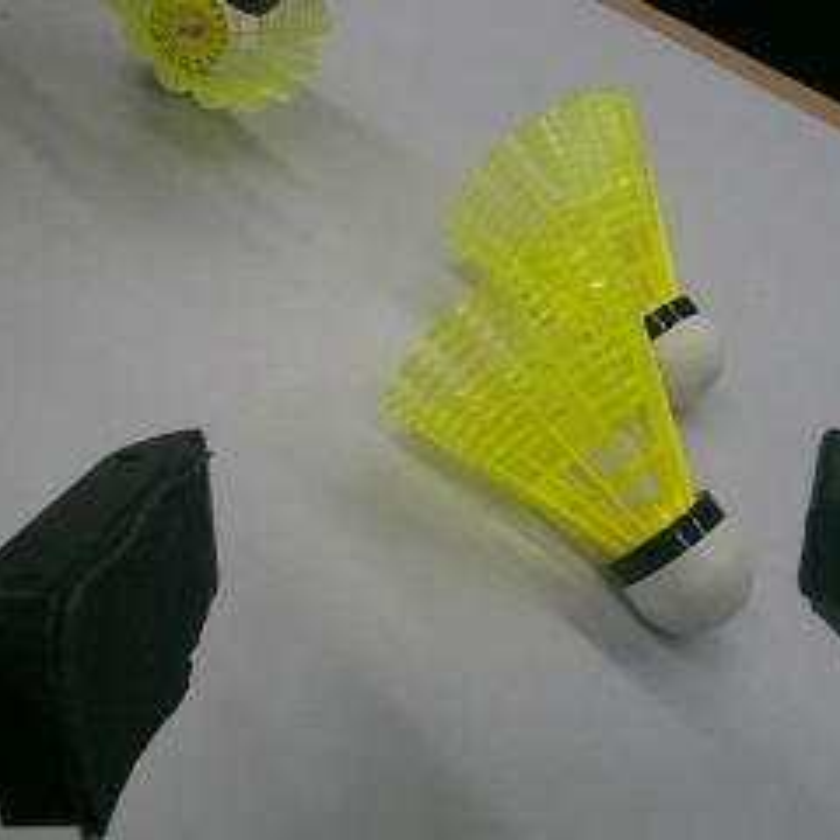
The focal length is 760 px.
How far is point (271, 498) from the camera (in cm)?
16.8
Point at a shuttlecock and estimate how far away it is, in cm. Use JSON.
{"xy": [229, 57], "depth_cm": 24.2}
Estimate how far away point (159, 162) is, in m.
0.242
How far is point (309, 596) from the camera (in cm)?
15.5
